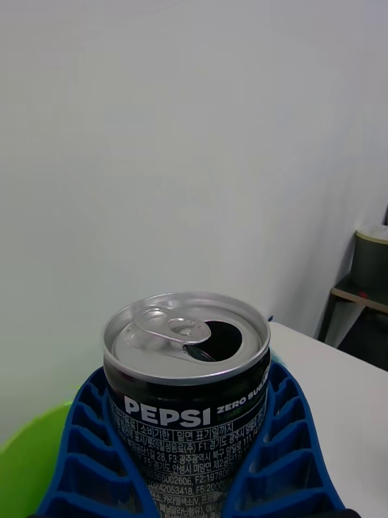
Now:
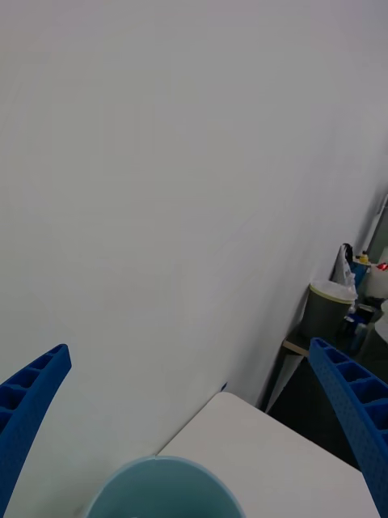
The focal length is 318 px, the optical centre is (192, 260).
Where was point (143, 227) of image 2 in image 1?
[176, 137]
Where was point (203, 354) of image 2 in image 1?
[245, 277]
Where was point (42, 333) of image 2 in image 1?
[104, 218]
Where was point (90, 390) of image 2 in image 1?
[146, 283]
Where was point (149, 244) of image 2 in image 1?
[183, 153]
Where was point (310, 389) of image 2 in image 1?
[369, 346]
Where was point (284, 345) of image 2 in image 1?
[333, 292]
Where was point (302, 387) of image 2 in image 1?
[360, 344]
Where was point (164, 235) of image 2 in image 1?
[196, 148]
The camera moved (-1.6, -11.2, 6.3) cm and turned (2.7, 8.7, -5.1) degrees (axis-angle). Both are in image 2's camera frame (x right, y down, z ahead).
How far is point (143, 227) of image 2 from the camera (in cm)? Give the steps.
Same point in image 1: (176, 137)
Lens distortion: small
With the camera's turn undone = (176, 137) rotated by (-2.7, -8.7, 5.1) degrees = (138, 149)
Shift in y = 149 − 227 = -78 px
Pixels from centre = 149 − 260 = -111 px
Depth = (focal length × move down − pixels from centre × move ahead) / shift = (318 × (-11.2) − (-111) × 6.3) / (-78) = (-3561.6 − (-699.3)) / (-78) = -2862.3 / (-78) = 36.7 cm
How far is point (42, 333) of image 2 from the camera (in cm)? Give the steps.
Same point in image 1: (104, 218)
Lens distortion: small
With the camera's turn undone = (104, 218) rotated by (-2.7, -8.7, 5.1) degrees = (54, 221)
Shift in y = 221 − 333 = -112 px
Pixels from centre = 221 − 260 = -39 px
Depth = (focal length × move down − pixels from centre × move ahead) / shift = (318 × (-11.2) − (-39) × 6.3) / (-112) = (-3561.6 − (-245.7)) / (-112) = -3315.9 / (-112) = 29.6 cm
